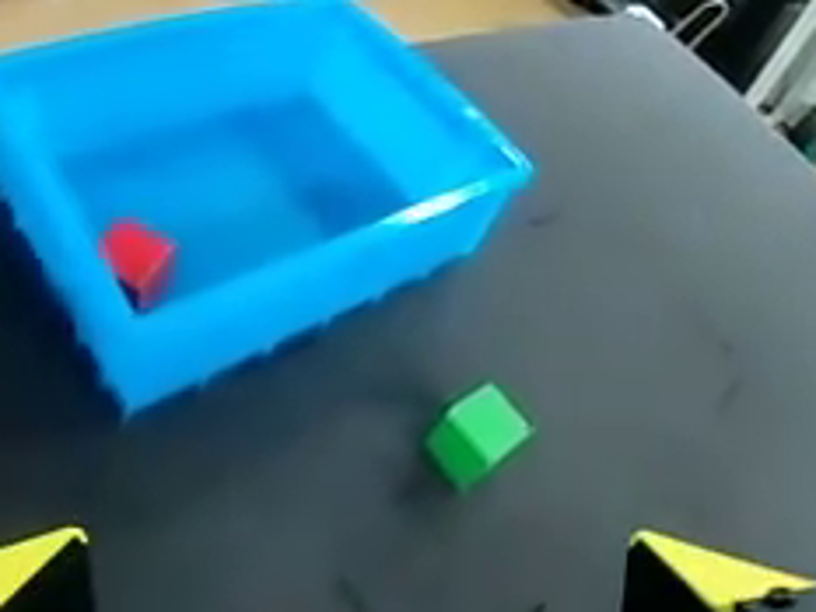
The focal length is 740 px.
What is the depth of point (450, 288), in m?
0.394
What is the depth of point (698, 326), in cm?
43.9
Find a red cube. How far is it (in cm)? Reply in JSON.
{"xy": [138, 264], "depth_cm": 30.0}
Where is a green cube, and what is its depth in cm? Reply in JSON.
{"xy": [481, 435], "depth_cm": 30.3}
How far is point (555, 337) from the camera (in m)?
0.394
